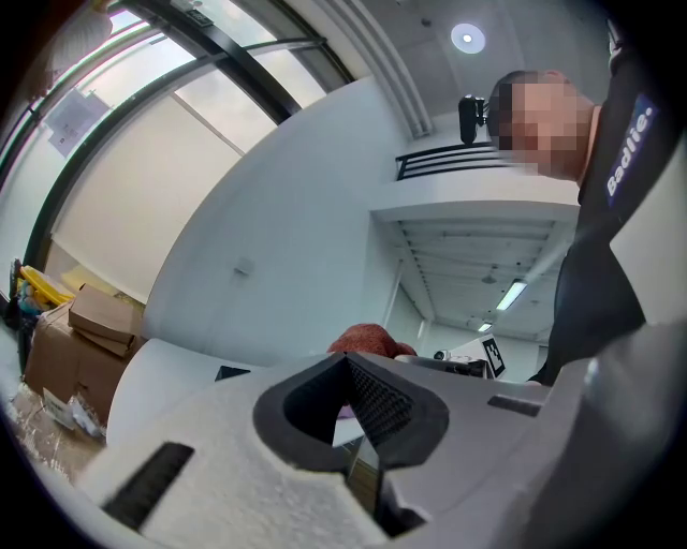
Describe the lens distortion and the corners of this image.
The view is strongly curved as if through a fisheye lens, and the corners are dark.
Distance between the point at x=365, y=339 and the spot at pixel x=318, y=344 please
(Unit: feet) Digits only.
4.0
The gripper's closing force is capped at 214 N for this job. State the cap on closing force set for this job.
The closing force is capped at 214 N.
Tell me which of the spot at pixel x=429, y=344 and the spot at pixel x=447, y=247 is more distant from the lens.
spot at pixel x=429, y=344
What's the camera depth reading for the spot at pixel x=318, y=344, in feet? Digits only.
4.1
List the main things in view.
In view are a gripper with dark jaws, a person in a dark top, cardboard boxes, large windows, a white wall, a railing, ceiling lights and a reddish-brown item.
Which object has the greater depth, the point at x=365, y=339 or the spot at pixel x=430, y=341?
spot at pixel x=430, y=341
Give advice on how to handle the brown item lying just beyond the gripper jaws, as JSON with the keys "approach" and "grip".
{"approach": "move in slowly from above with the jaws open", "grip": "close gently on a raised part and lift slowly"}
